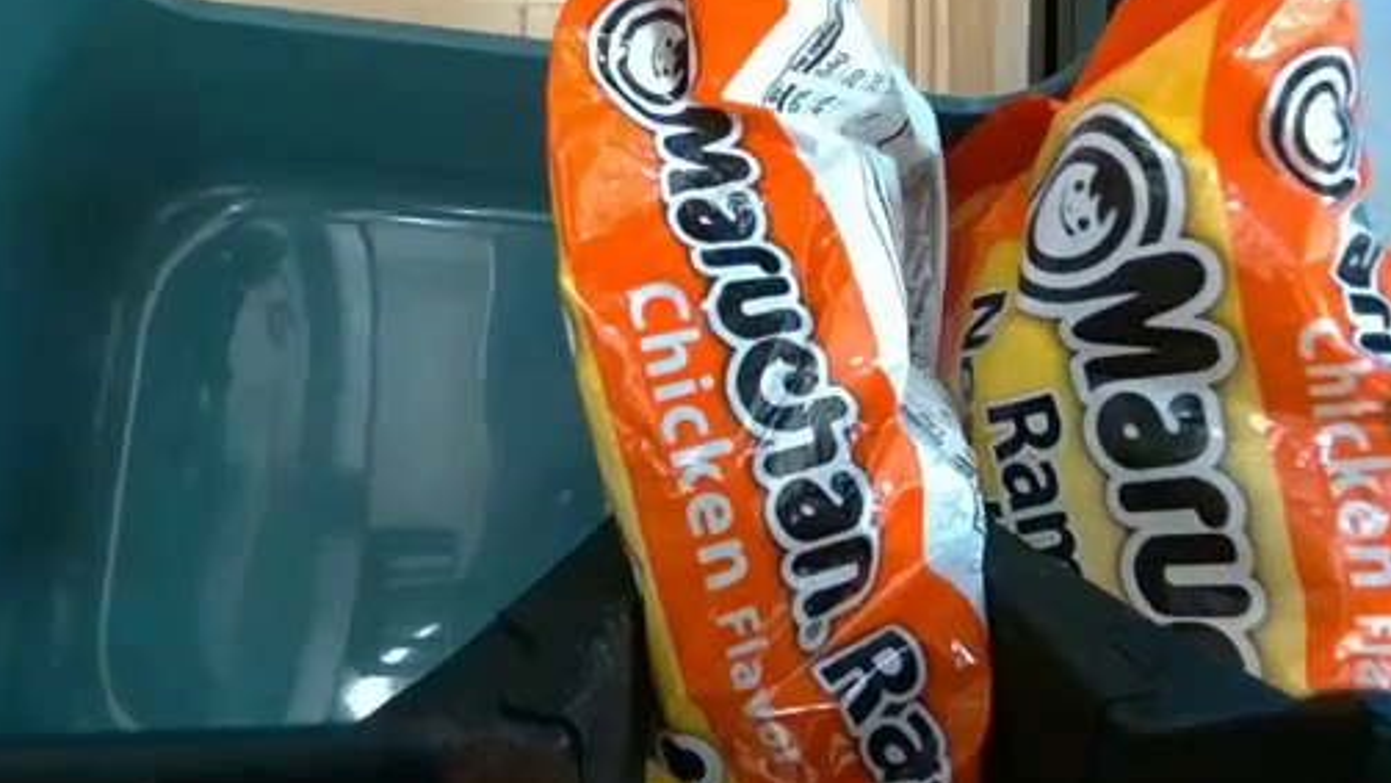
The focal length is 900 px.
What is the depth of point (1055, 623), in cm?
7.4
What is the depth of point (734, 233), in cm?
8.1
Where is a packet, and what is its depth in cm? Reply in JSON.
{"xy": [745, 128], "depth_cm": 8.3}
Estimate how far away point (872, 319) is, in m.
0.081
